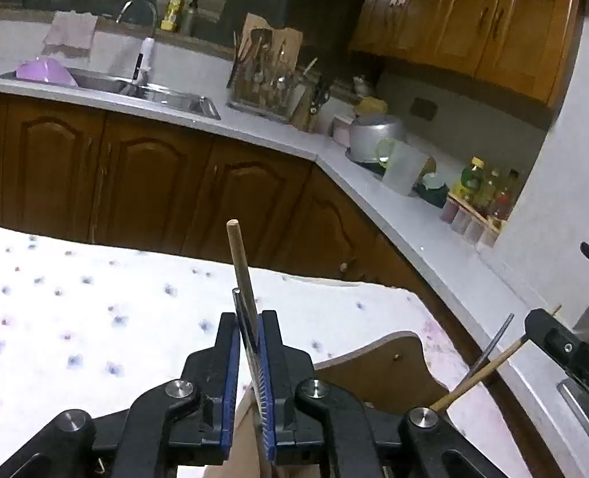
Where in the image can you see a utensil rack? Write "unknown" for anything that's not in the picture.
column 267, row 81

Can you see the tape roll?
no

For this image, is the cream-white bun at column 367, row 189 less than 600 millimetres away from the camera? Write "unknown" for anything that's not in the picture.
unknown

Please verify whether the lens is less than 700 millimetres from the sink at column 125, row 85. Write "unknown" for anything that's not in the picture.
no

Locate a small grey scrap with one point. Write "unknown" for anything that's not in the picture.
unknown

